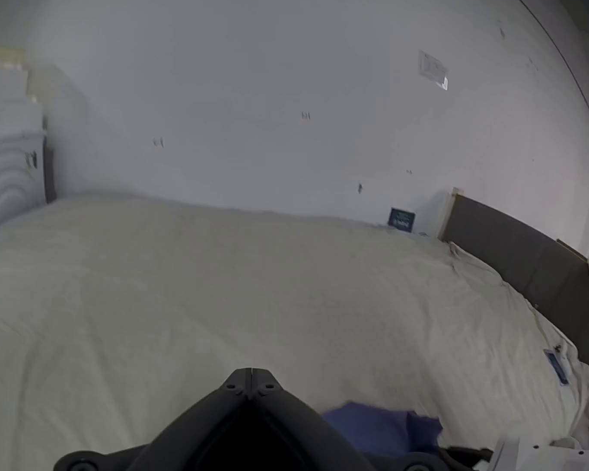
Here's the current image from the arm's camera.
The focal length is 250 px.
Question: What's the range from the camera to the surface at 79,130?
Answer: Its depth is about 0.819 m.

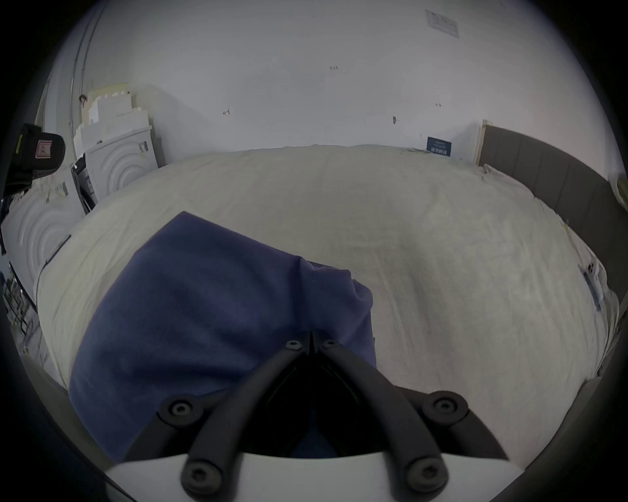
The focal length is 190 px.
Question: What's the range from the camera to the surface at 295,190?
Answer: Its depth is about 0.320 m.

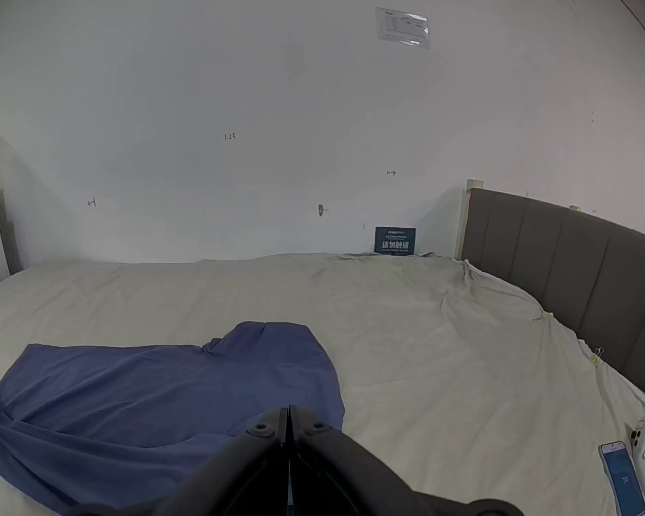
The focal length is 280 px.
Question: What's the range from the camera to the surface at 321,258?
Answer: Its depth is about 1.030 m.

